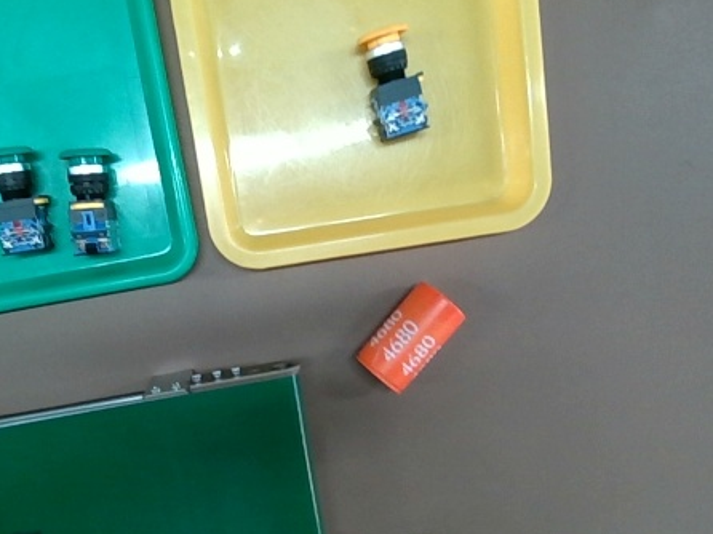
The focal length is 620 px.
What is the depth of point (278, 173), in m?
0.488
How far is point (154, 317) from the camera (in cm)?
50.5
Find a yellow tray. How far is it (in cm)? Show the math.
Position in the image: (302, 184)
Endpoints: (188, 106), (542, 79)
Size in pixels = sqrt((542 - 188)^2 + (106 - 79)^2) = 355 px
Actual size: about 26.4 cm
Depth = focal length * actual size / size in pixels = 620 * 26.4 / 355 = 46.1 cm
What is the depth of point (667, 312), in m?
0.519
